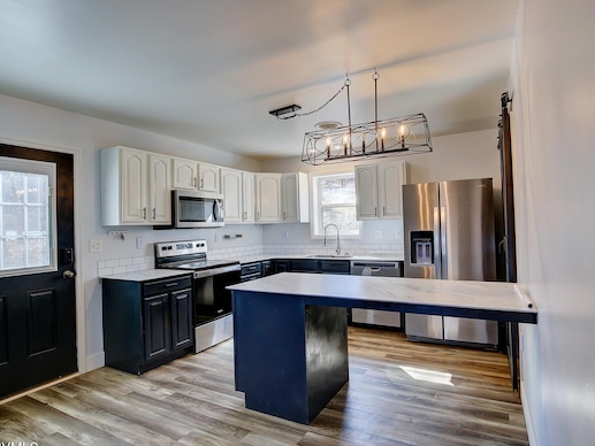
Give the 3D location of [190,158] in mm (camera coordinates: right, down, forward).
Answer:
(-1368, -832, 4512)

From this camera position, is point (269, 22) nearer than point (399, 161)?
Yes

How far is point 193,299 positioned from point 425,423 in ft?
8.06

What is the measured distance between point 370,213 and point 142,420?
3.34m

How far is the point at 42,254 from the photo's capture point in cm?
310

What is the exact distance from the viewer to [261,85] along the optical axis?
277 centimetres

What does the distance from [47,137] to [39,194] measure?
518 millimetres

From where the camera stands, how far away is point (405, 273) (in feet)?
13.1

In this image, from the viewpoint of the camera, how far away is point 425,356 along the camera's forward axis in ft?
11.3

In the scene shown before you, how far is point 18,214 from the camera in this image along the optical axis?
2970 mm

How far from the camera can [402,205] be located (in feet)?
14.0

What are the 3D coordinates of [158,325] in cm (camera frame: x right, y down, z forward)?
(-131, 97, 332)

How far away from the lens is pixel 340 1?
176cm

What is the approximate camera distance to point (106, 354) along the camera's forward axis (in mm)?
3467

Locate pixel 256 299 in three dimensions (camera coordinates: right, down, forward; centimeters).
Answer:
(-29, 54, 245)

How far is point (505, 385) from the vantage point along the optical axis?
278 cm

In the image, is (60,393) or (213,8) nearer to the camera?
(213,8)

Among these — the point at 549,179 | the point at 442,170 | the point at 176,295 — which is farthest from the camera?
the point at 442,170

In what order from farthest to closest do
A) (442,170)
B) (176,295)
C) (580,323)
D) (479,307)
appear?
(442,170), (176,295), (479,307), (580,323)

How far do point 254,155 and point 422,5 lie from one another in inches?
153

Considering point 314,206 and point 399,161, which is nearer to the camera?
point 399,161

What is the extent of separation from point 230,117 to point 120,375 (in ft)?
8.72

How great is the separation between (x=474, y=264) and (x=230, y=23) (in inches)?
125
